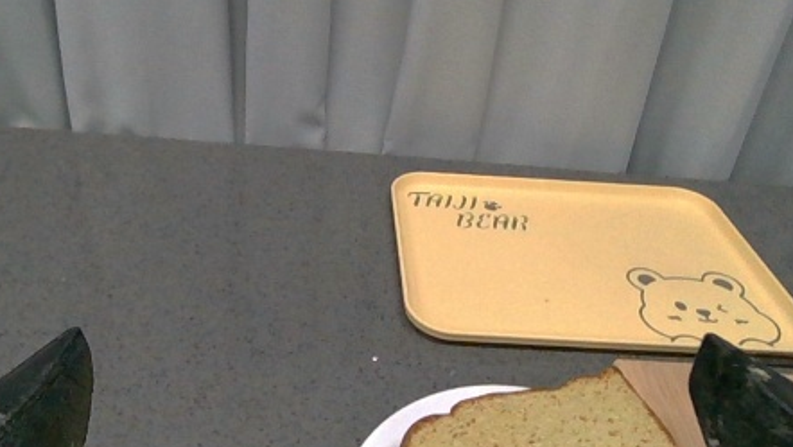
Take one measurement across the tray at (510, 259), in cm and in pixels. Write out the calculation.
True span ≈ 31.2 cm
Opposite edges: (399, 253), (773, 275)
Span in the image = √((773 − 399)² + (275 − 253)²) = 375 px
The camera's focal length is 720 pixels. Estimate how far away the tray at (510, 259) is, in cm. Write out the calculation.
Distance from the camera = focal length × true span ÷ span in the image = 720 × 31.2 ÷ 375 = 59.9 cm
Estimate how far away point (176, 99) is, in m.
0.73
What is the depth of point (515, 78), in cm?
69.7
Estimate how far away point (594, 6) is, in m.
0.65
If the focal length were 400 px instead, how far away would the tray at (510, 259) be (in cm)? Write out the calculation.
Distance from the camera = focal length × true span ÷ span in the image = 400 × 31.2 ÷ 375 = 33.3 cm
